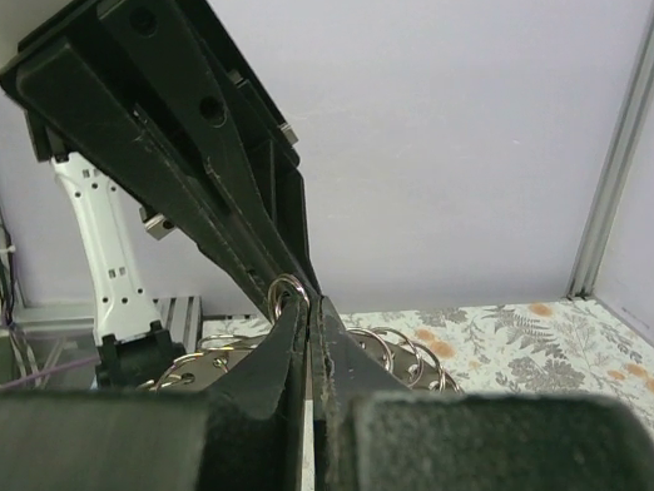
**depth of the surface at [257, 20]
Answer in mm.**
676 mm

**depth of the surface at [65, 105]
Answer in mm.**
150 mm

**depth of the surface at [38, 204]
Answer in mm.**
722 mm

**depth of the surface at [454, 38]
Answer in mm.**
732 mm

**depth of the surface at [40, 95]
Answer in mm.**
146 mm

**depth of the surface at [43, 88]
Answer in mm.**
144 mm

